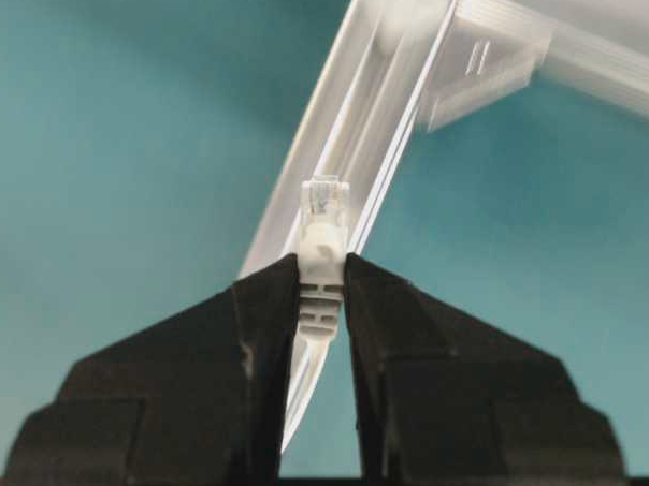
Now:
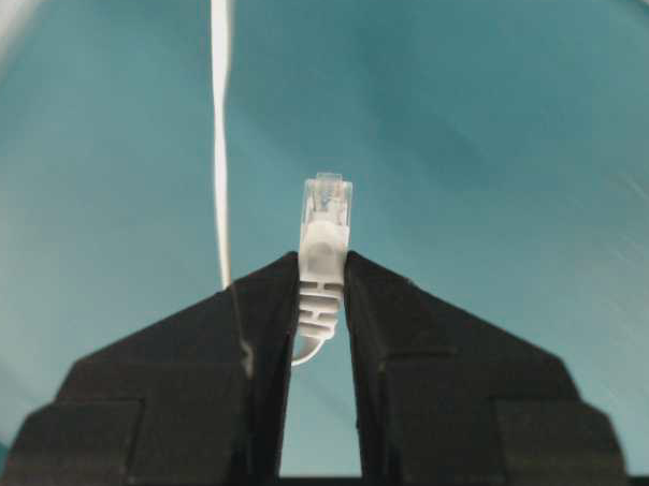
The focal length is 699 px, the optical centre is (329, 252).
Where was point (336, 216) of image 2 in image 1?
moved
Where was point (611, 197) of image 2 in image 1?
out of view
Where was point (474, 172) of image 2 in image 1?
out of view
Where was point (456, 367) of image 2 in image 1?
on the gripper
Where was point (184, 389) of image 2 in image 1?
on the gripper
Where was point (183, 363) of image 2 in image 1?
on the gripper
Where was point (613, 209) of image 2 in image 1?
out of view
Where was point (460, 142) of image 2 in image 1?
out of view
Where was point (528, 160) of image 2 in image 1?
out of view
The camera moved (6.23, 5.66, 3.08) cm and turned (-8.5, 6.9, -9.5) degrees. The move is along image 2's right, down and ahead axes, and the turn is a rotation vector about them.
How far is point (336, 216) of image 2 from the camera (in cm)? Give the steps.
Match in image 1: it moved, so can't triangulate
Depth ≈ 15.3 cm
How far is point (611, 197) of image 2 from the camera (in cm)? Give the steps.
Match in image 1: out of view, so can't triangulate
Depth ≈ 20.8 cm
